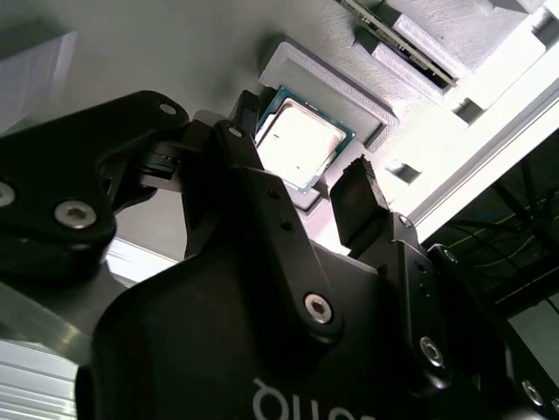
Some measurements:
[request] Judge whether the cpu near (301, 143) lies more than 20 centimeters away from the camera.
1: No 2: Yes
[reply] 1
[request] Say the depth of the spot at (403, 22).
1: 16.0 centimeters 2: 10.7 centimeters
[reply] 2
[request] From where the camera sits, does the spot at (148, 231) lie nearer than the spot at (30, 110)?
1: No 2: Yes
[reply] 1
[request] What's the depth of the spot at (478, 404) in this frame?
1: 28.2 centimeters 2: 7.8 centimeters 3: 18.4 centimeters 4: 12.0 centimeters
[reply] 2
